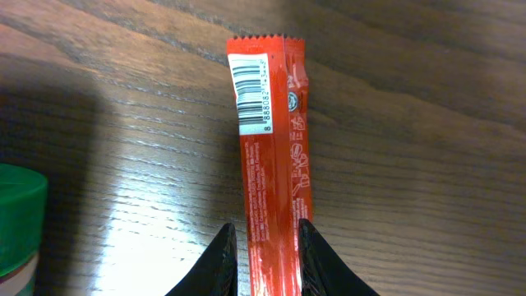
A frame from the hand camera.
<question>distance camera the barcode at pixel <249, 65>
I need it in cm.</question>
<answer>10.6 cm</answer>
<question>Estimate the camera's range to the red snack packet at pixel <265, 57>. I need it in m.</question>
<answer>0.106 m</answer>
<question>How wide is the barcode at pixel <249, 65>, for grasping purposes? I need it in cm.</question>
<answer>1.4 cm</answer>
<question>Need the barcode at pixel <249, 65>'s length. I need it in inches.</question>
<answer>1.2 in</answer>
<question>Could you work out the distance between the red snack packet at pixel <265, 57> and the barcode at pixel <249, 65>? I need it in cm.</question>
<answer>0.7 cm</answer>
